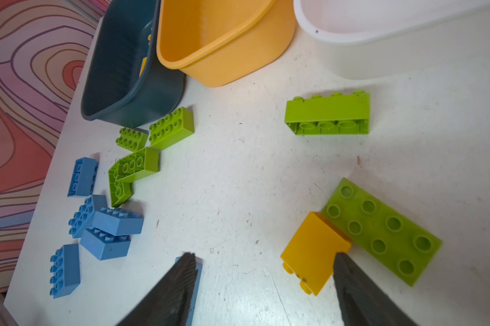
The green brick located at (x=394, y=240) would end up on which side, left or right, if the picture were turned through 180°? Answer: left
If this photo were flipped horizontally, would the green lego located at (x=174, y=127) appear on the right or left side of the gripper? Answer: right
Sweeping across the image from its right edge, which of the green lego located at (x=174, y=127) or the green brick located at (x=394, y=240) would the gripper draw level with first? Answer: the green brick
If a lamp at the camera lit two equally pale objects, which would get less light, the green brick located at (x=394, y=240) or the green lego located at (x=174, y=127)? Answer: the green lego
